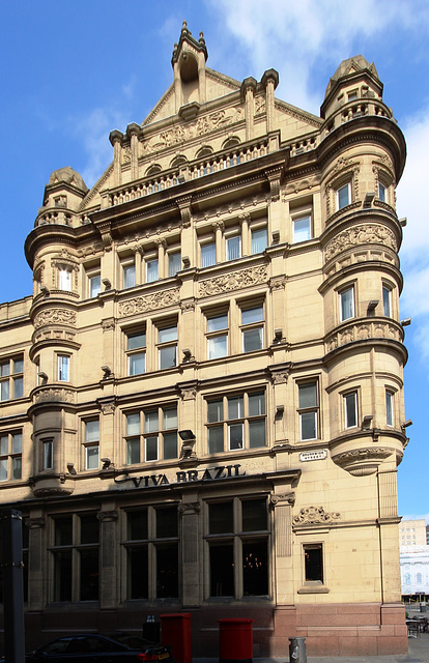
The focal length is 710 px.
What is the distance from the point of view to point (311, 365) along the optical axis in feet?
80.2

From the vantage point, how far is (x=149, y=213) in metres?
29.6

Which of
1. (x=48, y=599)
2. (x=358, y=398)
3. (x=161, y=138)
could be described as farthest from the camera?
(x=161, y=138)

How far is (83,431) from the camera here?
94.1 ft

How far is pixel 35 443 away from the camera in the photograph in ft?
93.9

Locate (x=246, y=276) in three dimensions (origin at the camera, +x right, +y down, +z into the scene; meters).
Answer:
(1.19, -2.09, 26.70)

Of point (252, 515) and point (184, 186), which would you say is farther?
point (184, 186)

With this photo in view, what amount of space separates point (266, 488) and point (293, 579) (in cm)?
299

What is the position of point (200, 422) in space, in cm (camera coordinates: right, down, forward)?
(-51, 332, 2594)

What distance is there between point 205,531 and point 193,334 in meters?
7.25

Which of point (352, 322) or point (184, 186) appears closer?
point (352, 322)

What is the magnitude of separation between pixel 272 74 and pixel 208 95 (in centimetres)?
365

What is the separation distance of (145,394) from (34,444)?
5.36 metres

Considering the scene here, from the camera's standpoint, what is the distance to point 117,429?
90.5ft

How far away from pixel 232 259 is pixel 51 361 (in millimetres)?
8595

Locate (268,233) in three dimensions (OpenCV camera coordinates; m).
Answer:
(2.06, -3.72, 26.89)

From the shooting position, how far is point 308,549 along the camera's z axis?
2284cm

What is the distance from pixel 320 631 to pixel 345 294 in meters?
10.9

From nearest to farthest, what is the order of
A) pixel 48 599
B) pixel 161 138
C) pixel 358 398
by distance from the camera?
pixel 358 398 < pixel 48 599 < pixel 161 138

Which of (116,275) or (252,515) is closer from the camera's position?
(252,515)

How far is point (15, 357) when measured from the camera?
3212cm

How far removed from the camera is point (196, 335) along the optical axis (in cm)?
2697

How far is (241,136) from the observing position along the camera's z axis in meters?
29.6
